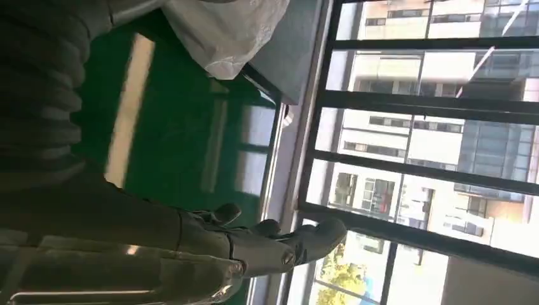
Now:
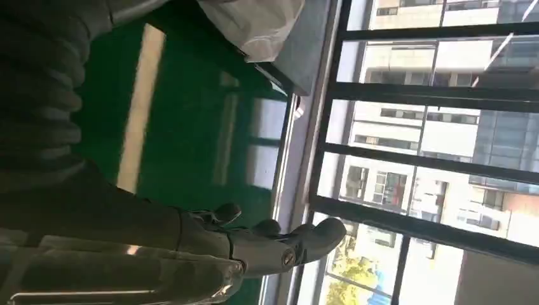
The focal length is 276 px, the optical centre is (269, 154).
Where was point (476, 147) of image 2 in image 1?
[461, 155]
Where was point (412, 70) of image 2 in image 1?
[400, 80]
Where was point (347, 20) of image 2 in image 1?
[336, 30]
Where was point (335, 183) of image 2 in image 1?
[324, 190]
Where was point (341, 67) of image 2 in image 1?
[331, 75]
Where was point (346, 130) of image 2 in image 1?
[335, 137]
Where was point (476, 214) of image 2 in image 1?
[461, 221]
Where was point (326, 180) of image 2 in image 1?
[315, 187]
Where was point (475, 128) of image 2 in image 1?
[460, 137]
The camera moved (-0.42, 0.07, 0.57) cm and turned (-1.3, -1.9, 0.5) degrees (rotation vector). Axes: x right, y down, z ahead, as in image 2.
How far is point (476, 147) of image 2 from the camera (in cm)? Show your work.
Match in image 1: (461, 155)
Lens distortion: small
Without the rotation = (461, 155) rotated by (1.3, 1.9, -0.5) degrees = (475, 147)
Shift in x = 475 - 476 = -1 px, too small to triangulate
Estimated depth ≈ 146.1 cm
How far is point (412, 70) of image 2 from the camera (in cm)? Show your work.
Match in image 1: (400, 80)
Lens distortion: small
Without the rotation = (400, 80) rotated by (1.3, 1.9, -0.5) degrees = (412, 71)
Shift in y = 71 - 70 = 1 px, too small to triangulate
Estimated depth ≈ 163.3 cm
